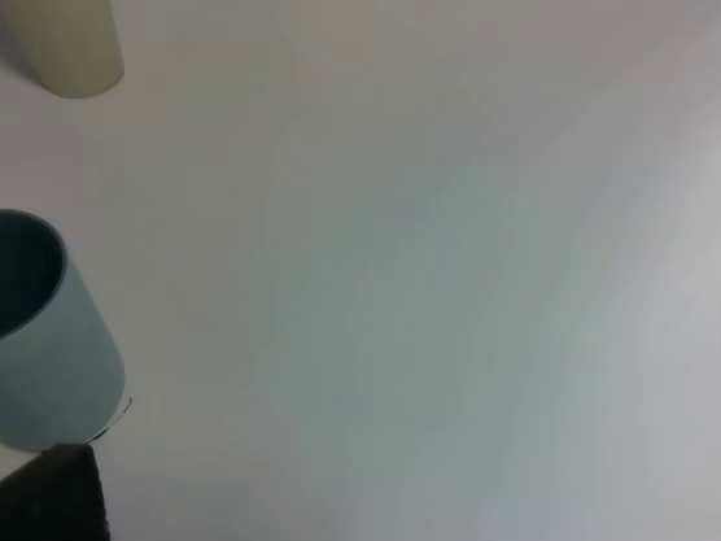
**Question:** Is it a move to the right to line the TCP up with the pale yellow-green tumbler?
**Answer:** No.

**Question:** Please find the distance between the dull teal-green cup and the gripper's fingertips.
**Answer:** 189 mm away.

**Question:** How far ahead of the fingertips, along the gripper's axis, is the pale yellow-green tumbler?
**Answer:** 328 mm ahead.

